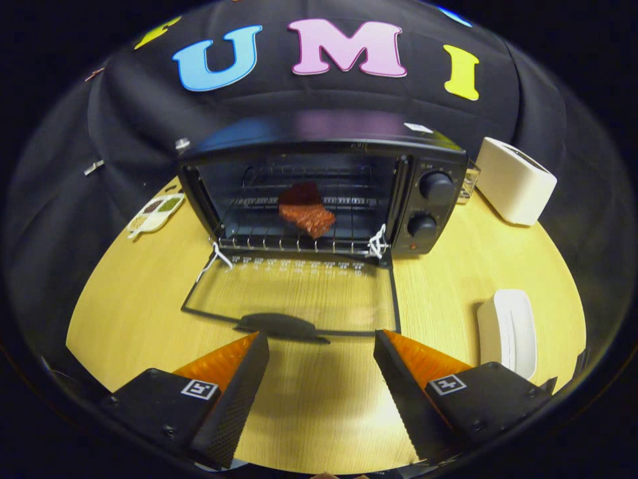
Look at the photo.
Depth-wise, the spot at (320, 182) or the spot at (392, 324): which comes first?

The spot at (392, 324).

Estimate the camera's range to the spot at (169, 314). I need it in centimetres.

25.0 cm.

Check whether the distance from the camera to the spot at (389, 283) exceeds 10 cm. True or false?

True.

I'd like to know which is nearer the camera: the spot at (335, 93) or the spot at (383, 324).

The spot at (383, 324).

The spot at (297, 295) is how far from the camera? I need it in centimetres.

27.1 cm.

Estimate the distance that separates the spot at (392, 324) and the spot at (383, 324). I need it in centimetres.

1.1 cm.

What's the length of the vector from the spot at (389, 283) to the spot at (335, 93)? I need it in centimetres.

63.3 cm.

